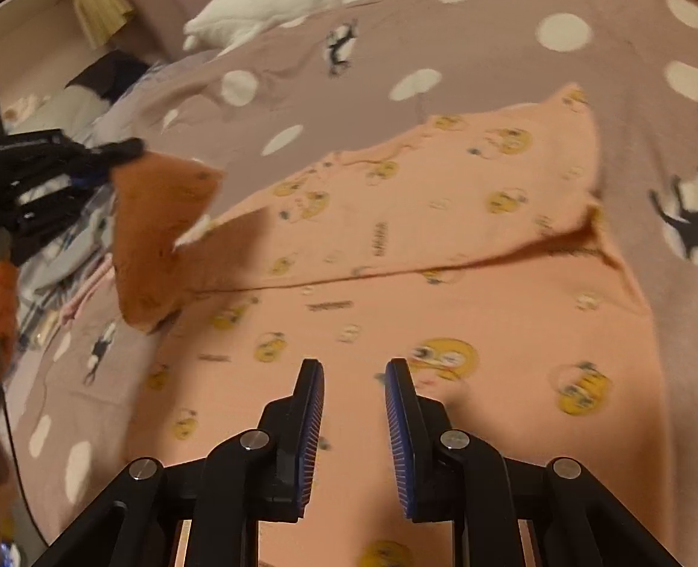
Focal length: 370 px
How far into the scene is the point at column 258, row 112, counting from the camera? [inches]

21.9 inches.

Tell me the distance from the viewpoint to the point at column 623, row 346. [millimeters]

124 millimeters.

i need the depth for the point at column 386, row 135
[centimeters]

35.4 centimeters.

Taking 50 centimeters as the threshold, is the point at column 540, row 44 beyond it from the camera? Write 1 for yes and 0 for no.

0

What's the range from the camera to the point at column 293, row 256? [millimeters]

284 millimeters.

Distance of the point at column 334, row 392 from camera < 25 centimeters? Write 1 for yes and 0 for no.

1

